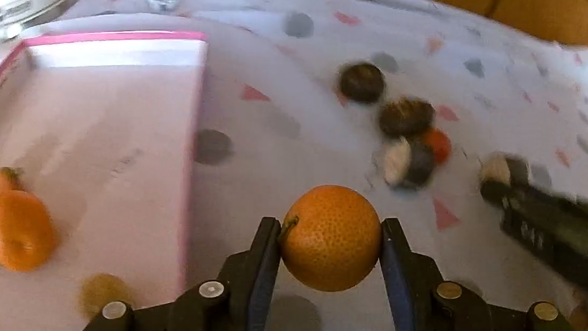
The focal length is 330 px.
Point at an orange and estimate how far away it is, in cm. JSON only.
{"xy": [332, 233], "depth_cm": 10.5}
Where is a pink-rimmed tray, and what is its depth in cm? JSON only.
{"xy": [93, 117], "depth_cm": 19.0}
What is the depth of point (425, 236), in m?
0.200
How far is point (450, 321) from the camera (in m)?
0.069
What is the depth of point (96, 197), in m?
0.152
